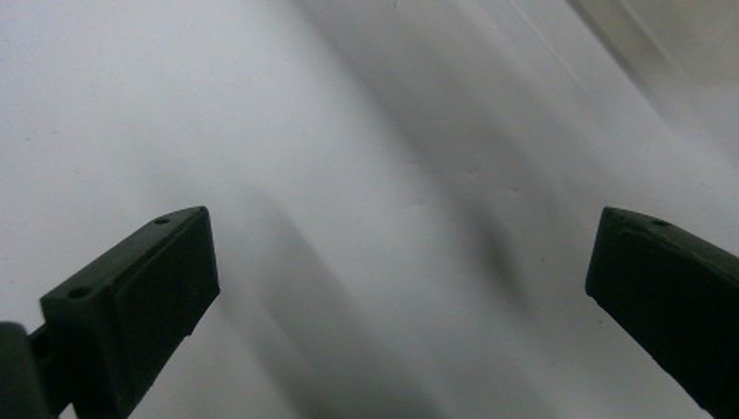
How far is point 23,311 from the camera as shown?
11.2 cm

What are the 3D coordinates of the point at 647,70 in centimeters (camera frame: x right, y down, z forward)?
(8.9, -4.4, 12.1)

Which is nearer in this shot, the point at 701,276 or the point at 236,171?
the point at 701,276

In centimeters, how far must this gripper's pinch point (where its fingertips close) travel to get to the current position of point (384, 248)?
0.9

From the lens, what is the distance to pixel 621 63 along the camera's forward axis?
0.121 m

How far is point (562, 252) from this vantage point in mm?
119

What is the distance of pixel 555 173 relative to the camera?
0.119 meters

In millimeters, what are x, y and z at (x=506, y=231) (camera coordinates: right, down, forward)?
(43, 7, 119)

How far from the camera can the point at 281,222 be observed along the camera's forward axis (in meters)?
0.116

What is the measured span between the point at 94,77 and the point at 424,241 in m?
0.113

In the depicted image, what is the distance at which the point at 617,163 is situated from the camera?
12.0cm

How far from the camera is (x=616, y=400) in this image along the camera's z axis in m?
0.120

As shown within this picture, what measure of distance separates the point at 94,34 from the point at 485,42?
121 mm

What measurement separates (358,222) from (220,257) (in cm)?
4.3

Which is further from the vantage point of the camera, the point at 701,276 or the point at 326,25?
the point at 326,25

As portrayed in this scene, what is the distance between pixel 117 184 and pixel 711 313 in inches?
5.70

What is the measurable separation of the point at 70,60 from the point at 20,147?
0.030m

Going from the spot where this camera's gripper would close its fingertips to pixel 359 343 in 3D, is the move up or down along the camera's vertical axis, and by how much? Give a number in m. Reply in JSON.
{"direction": "down", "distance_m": 0.034}

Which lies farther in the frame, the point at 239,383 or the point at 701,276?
the point at 239,383

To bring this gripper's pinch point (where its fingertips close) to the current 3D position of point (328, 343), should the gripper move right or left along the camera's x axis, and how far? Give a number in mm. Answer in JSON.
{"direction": "left", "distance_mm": 21}

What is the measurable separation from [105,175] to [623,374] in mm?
173

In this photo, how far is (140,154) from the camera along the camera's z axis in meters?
0.115

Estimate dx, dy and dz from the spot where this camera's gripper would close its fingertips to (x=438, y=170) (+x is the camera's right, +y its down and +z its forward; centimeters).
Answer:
(1.3, -1.9, 0.6)

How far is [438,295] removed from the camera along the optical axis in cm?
11.8

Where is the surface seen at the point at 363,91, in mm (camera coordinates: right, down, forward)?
(-2, -37, 118)
